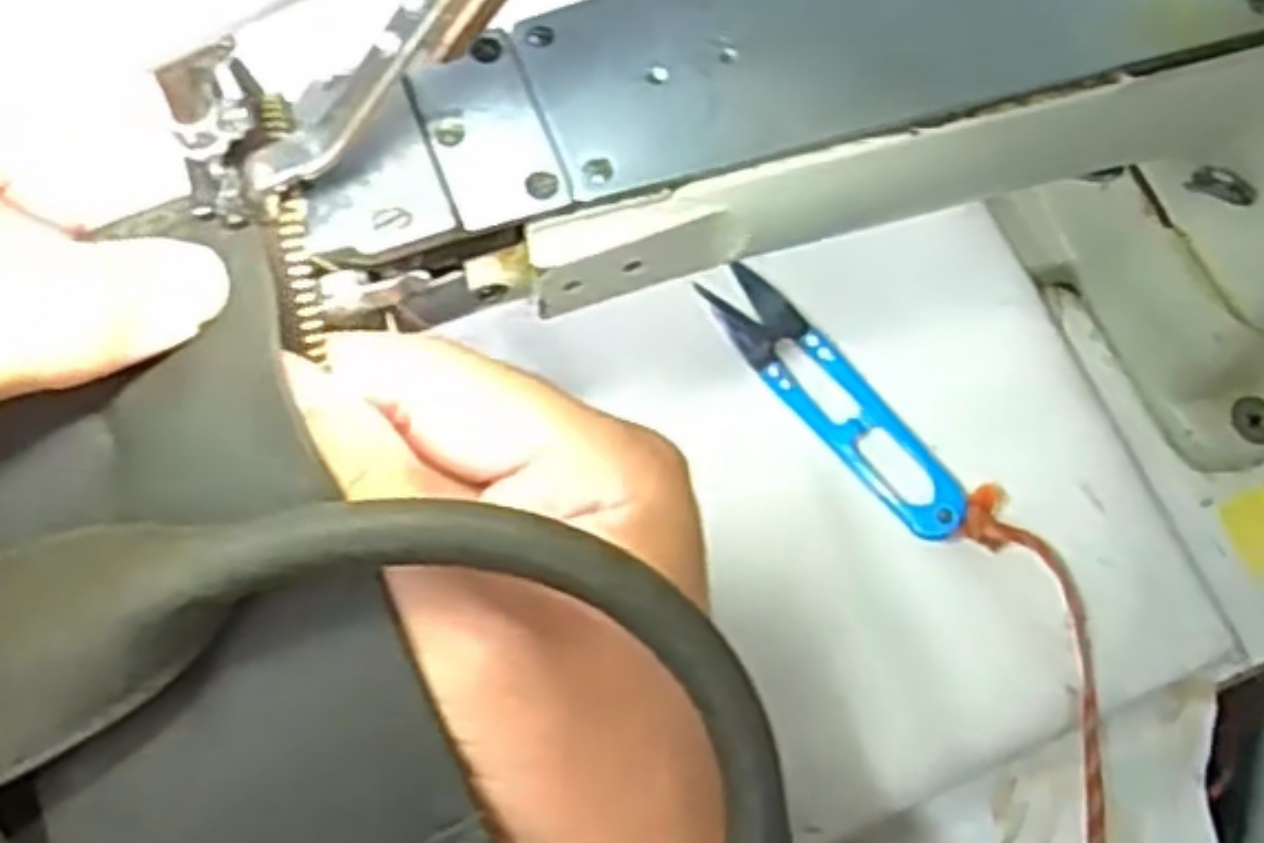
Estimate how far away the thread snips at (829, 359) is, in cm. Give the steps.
Endpoints: (699, 285), (952, 540)
Physical size ≈ 10.3 cm
Apparent size = √((952 - 699)² + (540 - 285)²) = 359 px
Focal length ≈ 1260 px
Distance = focal length × physical size / apparent size = 1260 × 10.3 / 359 = 36.2 cm
